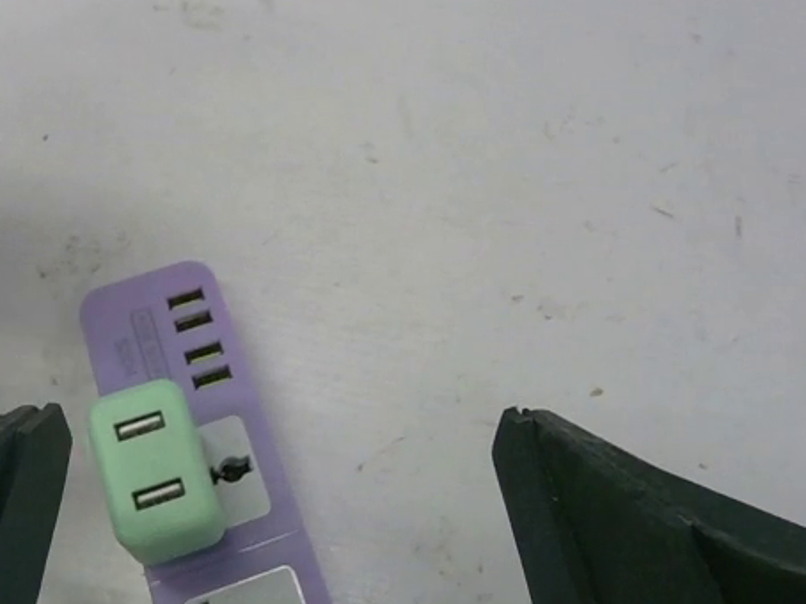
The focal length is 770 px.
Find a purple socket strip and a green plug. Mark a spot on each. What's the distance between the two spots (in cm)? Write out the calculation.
Purple socket strip: at (137, 309), depth ≈ 26.4 cm
Green plug: at (167, 519), depth ≈ 18.6 cm
Difference across the image ≈ 5.7 cm
Depth difference = 26.4 − 18.6 = 7.8 cm
Total distance = √(difference across the image² + depth difference²) = √(5.7² + 7.8²) = 9.7 cm
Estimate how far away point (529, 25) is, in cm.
36.8
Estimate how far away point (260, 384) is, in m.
0.28
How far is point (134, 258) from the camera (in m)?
0.31
